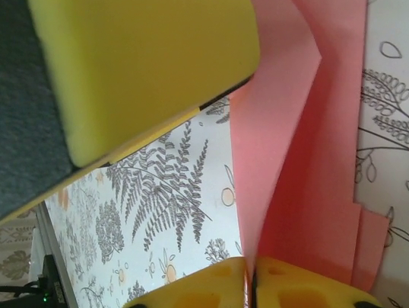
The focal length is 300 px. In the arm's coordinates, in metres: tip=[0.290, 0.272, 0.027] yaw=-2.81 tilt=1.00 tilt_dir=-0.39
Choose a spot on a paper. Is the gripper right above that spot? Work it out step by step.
Paper: at (319, 164)
Where the gripper would land: (282, 262)
Error right in the picture ≈ 0.021 m
Error up in the picture ≈ 0.032 m
Picture right, in the arm's axes = (cos(yaw), sin(yaw)) = (cos(-2.81), sin(-2.81)) = (-0.946, -0.326)
Picture up, in the arm's axes = (-sin(yaw), cos(yaw)) = (0.326, -0.946)
Move = error right × picture right + error up × picture up = 0.021 × (-0.946, -0.326) + 0.032 × (0.326, -0.946) = (-0.009, -0.037) m
Target = tip + move = (0.290, 0.272) + (-0.009, -0.037) = (0.281, 0.235) m
Distance to move = √((-0.009)² + (-0.037)²) = 0.038 m
Lined up (within 0.02 m)? 0.038 ≥ 0.02, so no
